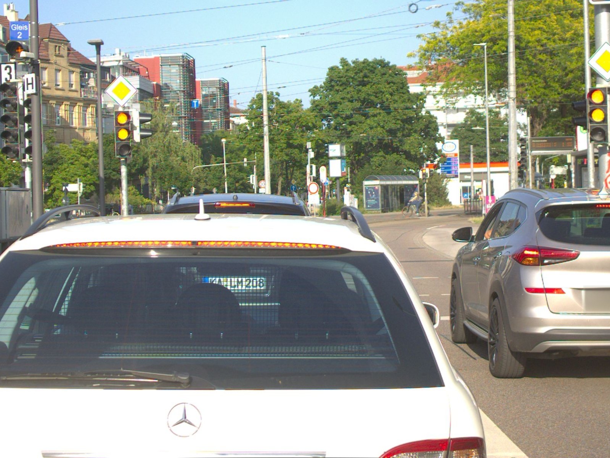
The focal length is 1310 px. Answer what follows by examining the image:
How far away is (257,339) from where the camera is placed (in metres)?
3.36

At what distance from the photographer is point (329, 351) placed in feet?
13.1

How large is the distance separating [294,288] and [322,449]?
0.51m

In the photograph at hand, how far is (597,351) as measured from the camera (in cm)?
1036

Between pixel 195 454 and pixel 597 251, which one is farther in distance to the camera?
pixel 597 251

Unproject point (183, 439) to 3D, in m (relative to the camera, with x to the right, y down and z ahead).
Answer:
(-0.30, 0.53, 3.29)

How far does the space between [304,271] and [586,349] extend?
7249 mm

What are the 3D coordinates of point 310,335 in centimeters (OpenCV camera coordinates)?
(1, 27, 338)

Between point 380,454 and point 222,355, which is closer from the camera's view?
point 380,454

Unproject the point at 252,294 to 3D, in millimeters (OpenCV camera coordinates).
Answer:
(-144, 177, 3590)

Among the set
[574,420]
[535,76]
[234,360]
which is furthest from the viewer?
[535,76]

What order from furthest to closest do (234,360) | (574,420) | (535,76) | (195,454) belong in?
(535,76) > (574,420) > (234,360) > (195,454)

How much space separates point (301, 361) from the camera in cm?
381

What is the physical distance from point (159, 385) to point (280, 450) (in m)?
0.36

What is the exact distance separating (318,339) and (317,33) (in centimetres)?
5529

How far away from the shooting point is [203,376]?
11.2 feet

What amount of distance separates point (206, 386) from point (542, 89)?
6633 cm

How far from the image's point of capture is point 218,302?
349 centimetres

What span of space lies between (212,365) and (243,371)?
0.27 meters

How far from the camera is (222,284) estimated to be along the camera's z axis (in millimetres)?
3648

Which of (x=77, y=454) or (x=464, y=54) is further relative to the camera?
(x=464, y=54)

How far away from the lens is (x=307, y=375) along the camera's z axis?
3500 millimetres

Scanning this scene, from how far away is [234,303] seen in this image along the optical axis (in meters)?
3.52
